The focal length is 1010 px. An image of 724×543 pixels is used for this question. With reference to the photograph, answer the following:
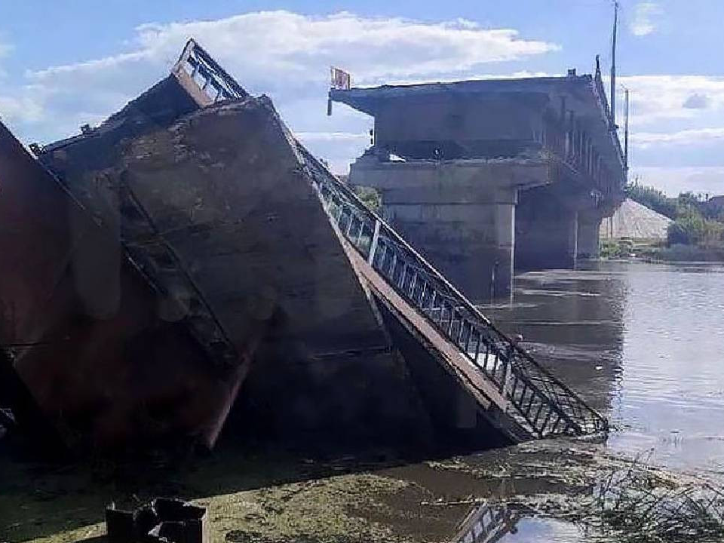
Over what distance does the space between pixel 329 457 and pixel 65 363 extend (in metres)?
2.73

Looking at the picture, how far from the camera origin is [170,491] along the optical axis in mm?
8282

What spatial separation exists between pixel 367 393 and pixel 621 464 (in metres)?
2.60

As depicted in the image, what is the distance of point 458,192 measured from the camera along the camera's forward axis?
31.6 metres

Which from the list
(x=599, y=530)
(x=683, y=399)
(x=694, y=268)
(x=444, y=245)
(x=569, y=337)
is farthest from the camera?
(x=694, y=268)

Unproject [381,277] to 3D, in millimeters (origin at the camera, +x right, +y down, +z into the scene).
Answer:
(209, 67, 10608)

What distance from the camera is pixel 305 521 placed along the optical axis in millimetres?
7713

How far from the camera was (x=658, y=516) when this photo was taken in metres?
7.89

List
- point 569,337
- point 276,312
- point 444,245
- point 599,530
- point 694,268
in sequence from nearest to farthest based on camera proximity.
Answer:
point 599,530 → point 276,312 → point 569,337 → point 444,245 → point 694,268

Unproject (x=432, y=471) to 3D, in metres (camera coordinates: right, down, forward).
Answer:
(0.65, 1.85, 9.38)

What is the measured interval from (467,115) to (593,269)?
2364 centimetres

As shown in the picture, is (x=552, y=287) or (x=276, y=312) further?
(x=552, y=287)

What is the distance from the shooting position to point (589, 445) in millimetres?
10839

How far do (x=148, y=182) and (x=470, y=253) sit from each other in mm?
24499

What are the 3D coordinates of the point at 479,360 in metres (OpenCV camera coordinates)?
(1.37, 1.03, 11.81)

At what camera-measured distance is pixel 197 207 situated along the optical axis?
8.02 meters

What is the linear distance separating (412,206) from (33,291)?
957 inches

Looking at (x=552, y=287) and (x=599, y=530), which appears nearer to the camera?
(x=599, y=530)

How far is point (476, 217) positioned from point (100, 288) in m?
23.9

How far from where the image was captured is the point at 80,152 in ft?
27.0

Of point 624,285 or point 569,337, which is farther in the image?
point 624,285

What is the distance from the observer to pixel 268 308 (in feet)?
29.4

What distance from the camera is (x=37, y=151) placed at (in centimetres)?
843
